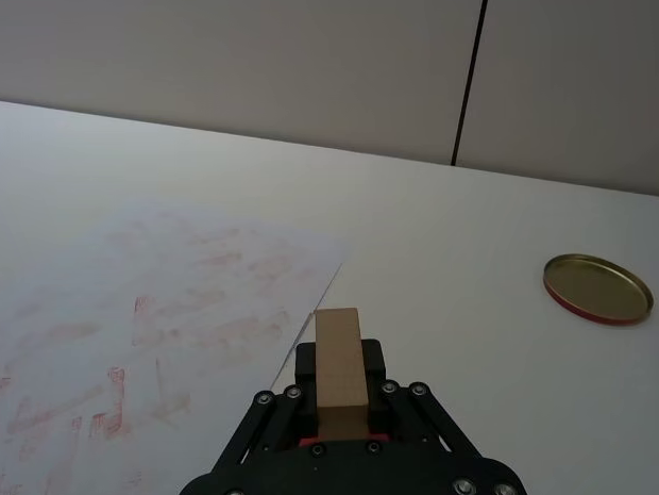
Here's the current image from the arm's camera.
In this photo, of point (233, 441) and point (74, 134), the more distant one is point (74, 134).
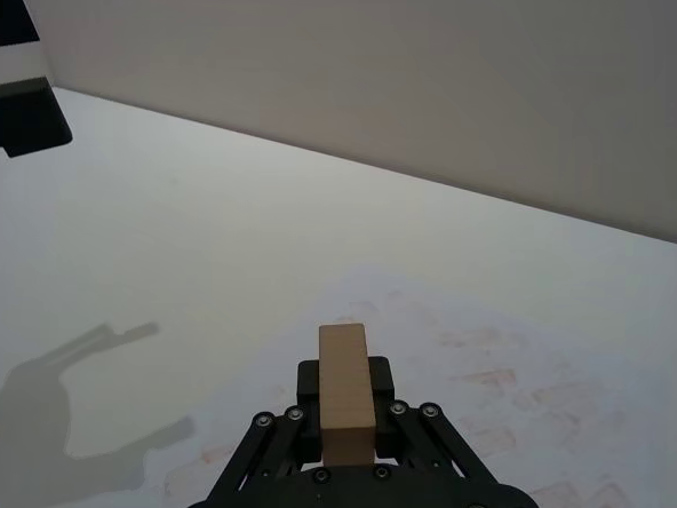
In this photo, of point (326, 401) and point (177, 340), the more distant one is point (177, 340).
